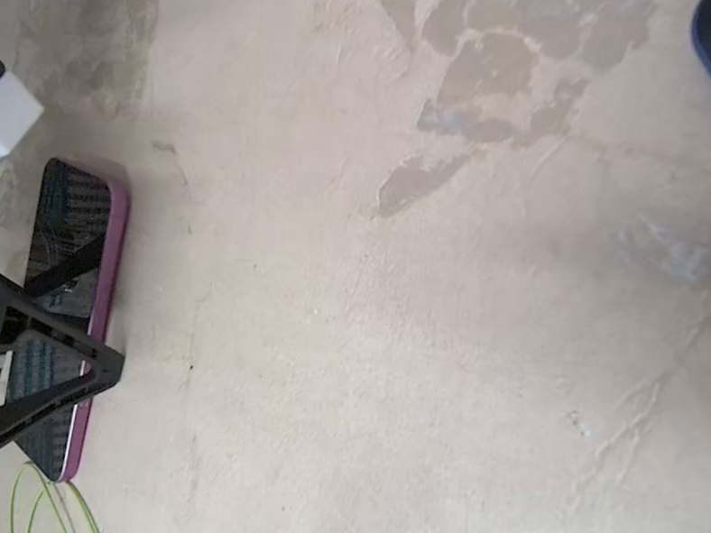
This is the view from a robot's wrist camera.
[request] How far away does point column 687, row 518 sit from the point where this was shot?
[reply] 148 millimeters
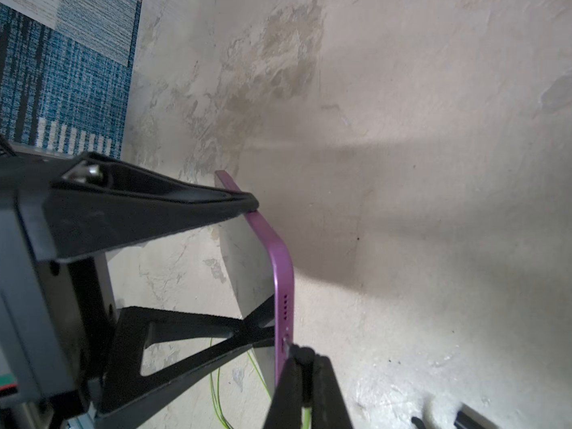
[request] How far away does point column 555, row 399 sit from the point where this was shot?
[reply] 105 millimeters
